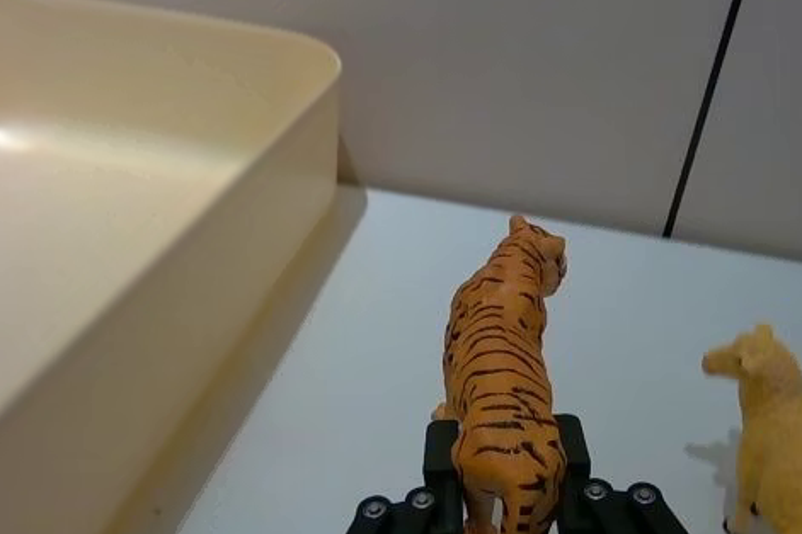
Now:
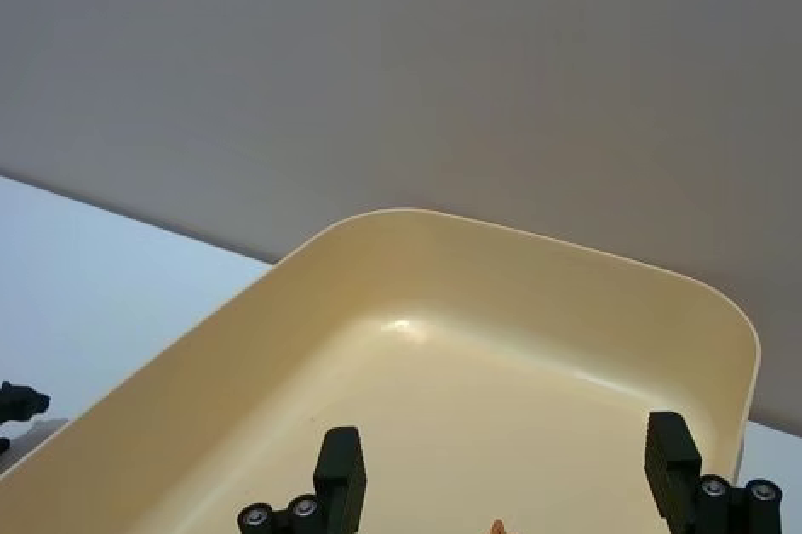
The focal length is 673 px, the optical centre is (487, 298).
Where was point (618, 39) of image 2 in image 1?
out of view
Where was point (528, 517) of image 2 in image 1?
[132, 274]
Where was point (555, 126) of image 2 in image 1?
out of view
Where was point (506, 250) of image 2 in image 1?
[103, 26]
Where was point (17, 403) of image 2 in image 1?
out of view
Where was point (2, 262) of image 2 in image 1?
out of view
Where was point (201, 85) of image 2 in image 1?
out of view
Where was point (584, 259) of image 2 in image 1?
[182, 23]
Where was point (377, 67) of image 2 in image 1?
out of view
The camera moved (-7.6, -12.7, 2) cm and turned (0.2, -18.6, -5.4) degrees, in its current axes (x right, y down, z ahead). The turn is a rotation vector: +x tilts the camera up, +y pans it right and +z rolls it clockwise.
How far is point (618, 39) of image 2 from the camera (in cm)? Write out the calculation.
Match in image 1: out of view, so can't triangulate
Depth ≈ 27.8 cm
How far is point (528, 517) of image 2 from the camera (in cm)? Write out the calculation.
Match in image 1: (132, 274)
Lens distortion: small
Corrected for the turn = (132, 274) rotated by (-0.2, 18.6, 5.4) degrees = (381, 259)
Parallax in y = 259 - 517 = -258 px
Pixels from centre = 259 - 298 = -39 px
Depth = (focal length × move down - pixels from centre × move ahead) / parallax = (673 × (-12.7) - (-39) × 2) / (-258) = (-8547.1 - (-78)) / (-258) = -8469.1 / (-258) = 32.8 cm
